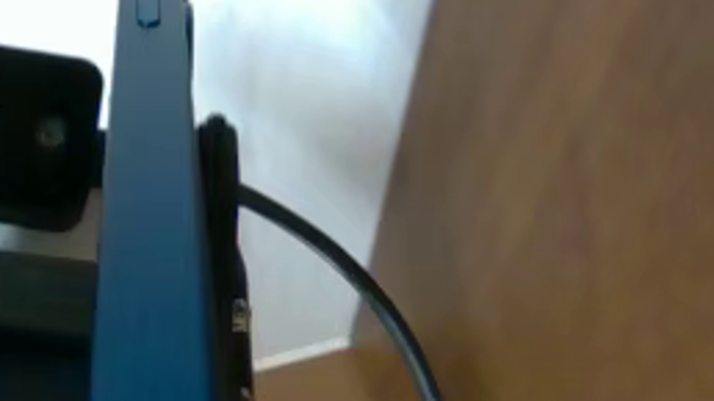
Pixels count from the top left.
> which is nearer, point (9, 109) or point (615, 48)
Point (9, 109)
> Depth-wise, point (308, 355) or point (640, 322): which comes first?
Point (640, 322)
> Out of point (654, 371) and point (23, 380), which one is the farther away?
Point (654, 371)
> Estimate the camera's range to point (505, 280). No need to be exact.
0.58 meters
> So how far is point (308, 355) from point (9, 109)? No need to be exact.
0.82 meters
